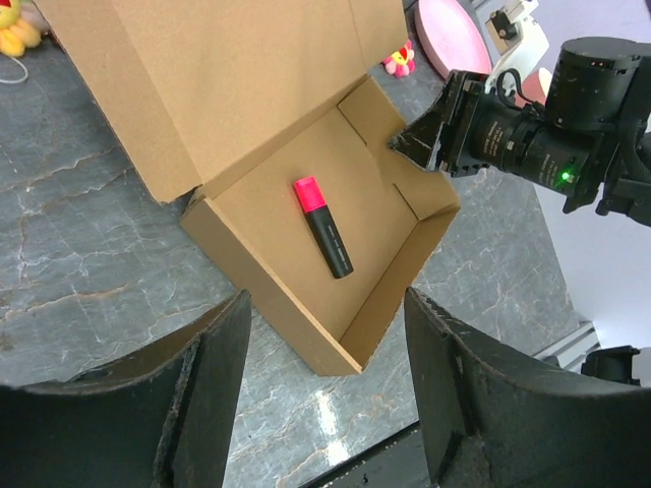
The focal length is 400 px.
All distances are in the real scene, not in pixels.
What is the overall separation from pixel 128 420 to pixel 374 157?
459 millimetres

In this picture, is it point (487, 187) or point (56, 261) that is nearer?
point (56, 261)

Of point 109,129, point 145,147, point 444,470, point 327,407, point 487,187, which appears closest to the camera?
point 444,470

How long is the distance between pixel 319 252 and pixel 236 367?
0.276m

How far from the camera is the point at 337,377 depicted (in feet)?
1.227

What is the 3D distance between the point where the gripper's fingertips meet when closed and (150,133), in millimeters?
152

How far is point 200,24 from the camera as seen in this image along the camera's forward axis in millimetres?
262

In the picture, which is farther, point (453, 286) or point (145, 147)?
point (453, 286)

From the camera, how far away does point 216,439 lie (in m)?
0.106

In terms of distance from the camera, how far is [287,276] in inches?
14.49

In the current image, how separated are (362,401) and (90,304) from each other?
25.2 cm

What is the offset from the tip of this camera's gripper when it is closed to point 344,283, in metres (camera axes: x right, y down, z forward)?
(0.015, 0.020, 0.259)

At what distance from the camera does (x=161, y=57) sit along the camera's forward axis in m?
0.241

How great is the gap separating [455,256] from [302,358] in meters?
0.288

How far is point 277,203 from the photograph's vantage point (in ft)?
1.259

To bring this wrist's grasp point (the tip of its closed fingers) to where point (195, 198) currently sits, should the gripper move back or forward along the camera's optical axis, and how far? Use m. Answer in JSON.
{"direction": "forward", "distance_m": 0.134}

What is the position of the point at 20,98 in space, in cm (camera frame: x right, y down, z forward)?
(-21.6, -10.3, 27.5)

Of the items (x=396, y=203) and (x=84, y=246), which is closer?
(x=84, y=246)

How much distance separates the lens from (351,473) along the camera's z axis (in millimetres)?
353

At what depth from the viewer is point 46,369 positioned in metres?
0.243

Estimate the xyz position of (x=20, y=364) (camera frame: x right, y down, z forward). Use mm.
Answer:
(-185, 71, 236)

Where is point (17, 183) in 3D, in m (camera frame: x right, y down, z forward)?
(-0.207, -0.041, 0.261)

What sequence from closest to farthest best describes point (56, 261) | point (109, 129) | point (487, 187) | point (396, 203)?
point (56, 261) < point (109, 129) < point (396, 203) < point (487, 187)

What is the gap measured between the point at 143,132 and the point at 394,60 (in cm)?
44.0

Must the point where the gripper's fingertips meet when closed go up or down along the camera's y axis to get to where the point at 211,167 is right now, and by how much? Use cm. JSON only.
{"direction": "up", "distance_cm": 7.3}

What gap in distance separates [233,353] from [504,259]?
0.587 metres

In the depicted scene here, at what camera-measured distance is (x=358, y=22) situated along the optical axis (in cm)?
40.4
